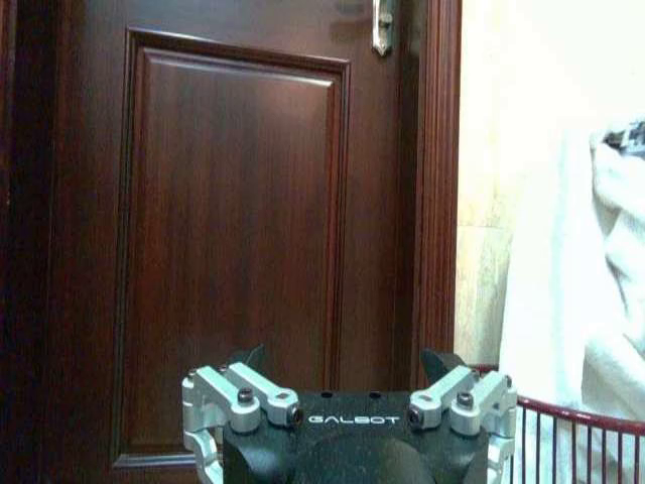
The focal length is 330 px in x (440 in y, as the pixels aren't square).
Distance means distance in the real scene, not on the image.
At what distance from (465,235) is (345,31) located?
0.408 m

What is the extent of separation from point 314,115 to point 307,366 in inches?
15.53

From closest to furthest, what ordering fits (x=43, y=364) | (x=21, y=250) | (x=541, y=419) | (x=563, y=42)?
(x=541, y=419)
(x=21, y=250)
(x=43, y=364)
(x=563, y=42)

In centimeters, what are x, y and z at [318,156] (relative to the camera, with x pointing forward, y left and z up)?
(68.9, 2.0, 14.0)

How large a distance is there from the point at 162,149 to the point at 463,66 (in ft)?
1.971

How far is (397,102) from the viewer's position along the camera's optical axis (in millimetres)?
715

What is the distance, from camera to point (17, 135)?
51.6 centimetres

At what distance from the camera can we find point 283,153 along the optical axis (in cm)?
67.6

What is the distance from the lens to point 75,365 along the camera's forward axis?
596 millimetres

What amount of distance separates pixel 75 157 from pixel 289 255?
420mm

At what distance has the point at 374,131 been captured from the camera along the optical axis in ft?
2.331

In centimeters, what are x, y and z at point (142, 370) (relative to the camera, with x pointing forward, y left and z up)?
(62.0, 35.6, -17.9)

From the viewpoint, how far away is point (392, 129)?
0.716m

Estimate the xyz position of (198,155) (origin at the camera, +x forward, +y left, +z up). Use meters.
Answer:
(0.644, 0.258, 0.133)

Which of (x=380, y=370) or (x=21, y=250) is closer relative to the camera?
(x=21, y=250)

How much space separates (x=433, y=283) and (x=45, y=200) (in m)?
0.706

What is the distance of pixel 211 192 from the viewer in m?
0.648

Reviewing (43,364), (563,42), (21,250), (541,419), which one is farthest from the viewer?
(563,42)

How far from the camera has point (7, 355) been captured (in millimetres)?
509

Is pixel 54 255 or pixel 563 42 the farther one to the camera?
pixel 563 42

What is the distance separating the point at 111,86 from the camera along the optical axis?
614 mm

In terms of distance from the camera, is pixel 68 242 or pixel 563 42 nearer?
pixel 68 242

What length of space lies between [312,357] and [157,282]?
32.5 cm
